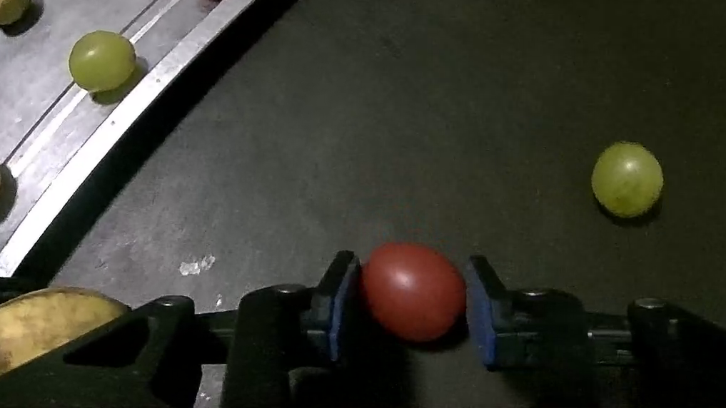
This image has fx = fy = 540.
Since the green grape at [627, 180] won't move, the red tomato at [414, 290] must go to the right in the image to meet it.
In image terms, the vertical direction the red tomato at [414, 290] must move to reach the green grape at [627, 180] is up.
